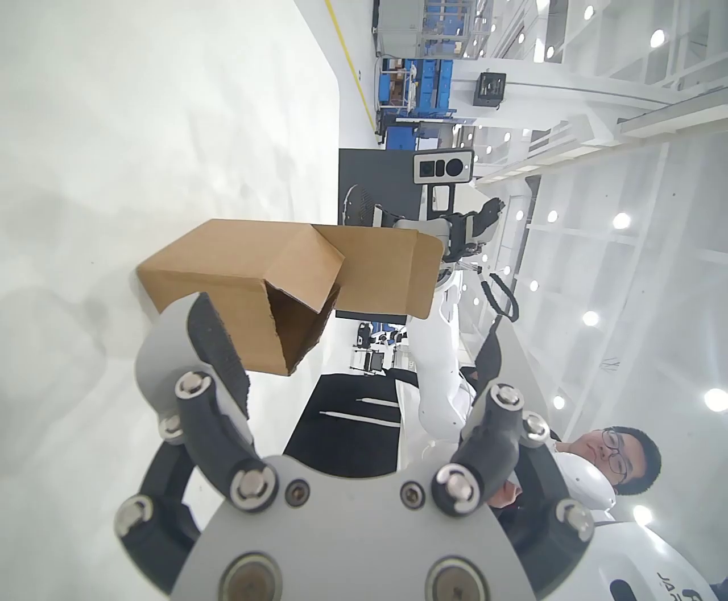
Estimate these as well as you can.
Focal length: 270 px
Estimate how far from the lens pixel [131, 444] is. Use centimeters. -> 15.9cm
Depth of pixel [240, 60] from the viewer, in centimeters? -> 22.4cm
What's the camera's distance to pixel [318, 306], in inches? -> 6.5in
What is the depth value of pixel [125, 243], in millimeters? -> 148mm
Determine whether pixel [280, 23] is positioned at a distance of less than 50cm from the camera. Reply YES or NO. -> YES
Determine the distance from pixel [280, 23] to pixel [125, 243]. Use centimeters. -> 30.8cm
